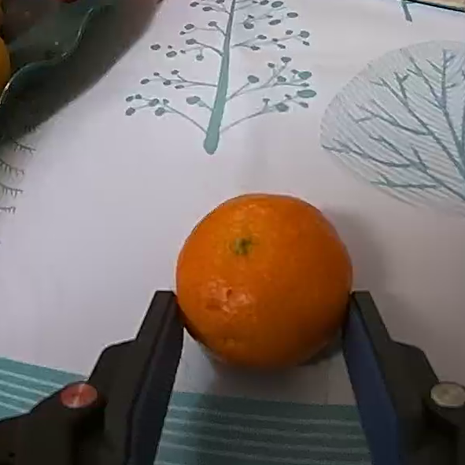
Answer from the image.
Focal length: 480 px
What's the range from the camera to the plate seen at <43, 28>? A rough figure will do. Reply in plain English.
The plate seen at <43, 28> appears at a camera distance of 0.26 metres.
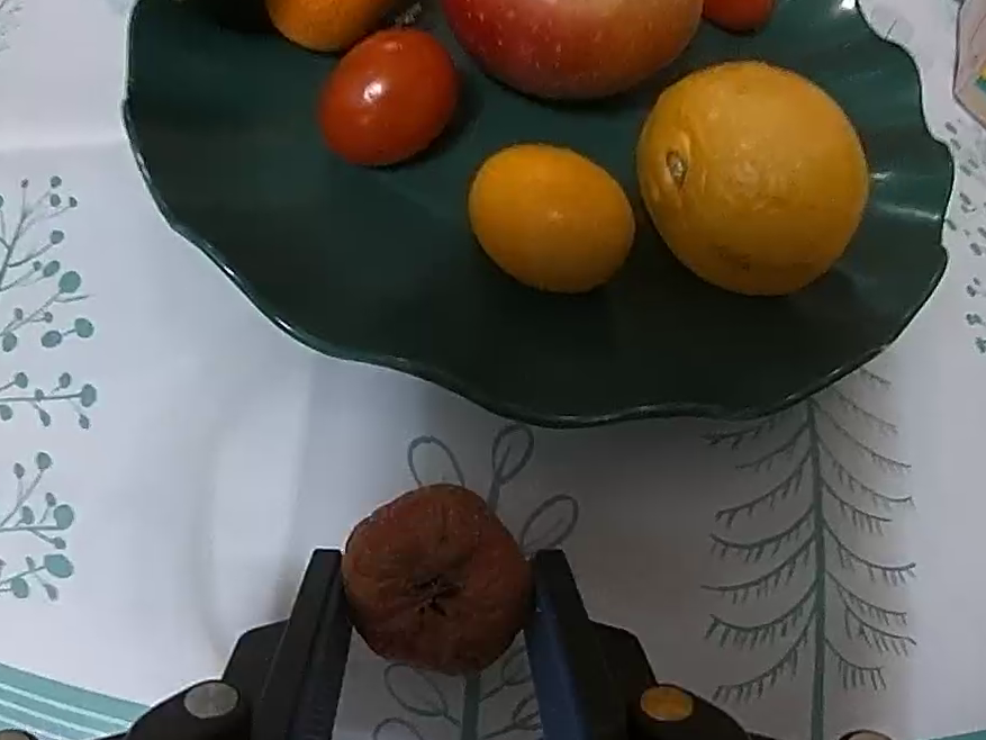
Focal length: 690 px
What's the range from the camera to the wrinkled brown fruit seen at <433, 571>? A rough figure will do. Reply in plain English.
The wrinkled brown fruit seen at <433, 571> appears at a camera distance of 0.11 metres.
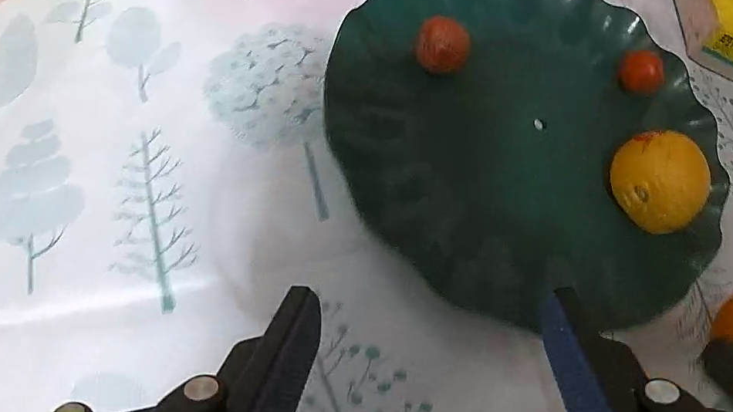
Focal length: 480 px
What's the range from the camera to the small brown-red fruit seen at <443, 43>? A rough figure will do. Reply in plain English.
The small brown-red fruit seen at <443, 43> appears at a camera distance of 0.25 metres.
